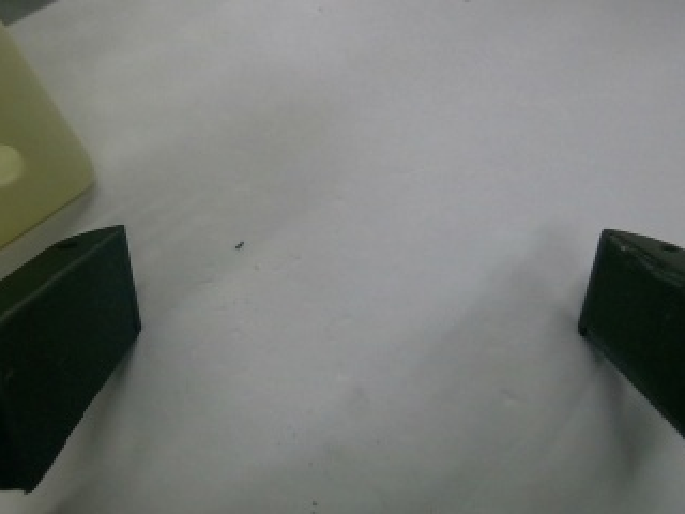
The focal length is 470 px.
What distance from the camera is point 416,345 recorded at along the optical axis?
0.312 feet

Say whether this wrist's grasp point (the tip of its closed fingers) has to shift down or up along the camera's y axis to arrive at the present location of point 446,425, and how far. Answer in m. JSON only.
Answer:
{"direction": "down", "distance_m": 0.030}

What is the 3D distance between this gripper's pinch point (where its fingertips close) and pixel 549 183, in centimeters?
4.7

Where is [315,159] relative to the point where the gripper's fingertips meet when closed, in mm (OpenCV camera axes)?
(-13, -26, 1)

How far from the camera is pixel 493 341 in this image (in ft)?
0.316

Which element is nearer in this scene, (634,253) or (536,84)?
(634,253)

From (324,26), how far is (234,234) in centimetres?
6.9

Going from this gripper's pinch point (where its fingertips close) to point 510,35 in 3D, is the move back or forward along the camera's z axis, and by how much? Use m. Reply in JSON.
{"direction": "forward", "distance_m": 0.022}

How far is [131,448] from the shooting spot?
0.085 meters

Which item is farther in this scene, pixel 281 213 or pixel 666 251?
pixel 281 213

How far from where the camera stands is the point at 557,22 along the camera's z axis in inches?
5.42

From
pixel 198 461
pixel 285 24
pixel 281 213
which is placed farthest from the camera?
pixel 285 24

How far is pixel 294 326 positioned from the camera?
0.314 ft

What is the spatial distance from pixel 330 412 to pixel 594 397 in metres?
0.052

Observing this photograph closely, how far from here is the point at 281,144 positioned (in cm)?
11.4

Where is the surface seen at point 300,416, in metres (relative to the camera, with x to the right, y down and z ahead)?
(-0.008, 0.031, 0.089)

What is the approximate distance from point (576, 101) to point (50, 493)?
149mm

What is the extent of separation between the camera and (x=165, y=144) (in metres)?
0.113

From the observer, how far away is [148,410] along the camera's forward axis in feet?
0.288

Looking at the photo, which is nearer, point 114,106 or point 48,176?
point 48,176

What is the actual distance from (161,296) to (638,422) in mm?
99

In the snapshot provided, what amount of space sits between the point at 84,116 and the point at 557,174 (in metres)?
0.119

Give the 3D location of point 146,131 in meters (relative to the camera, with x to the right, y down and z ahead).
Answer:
(-0.049, -0.031, 0.114)

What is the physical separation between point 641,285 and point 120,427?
3.68 inches

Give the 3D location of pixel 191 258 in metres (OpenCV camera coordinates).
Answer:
(-0.033, 0.000, 0.101)

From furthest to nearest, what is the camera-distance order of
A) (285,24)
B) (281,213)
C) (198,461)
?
(285,24) → (281,213) → (198,461)

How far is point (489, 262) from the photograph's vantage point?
10.3cm
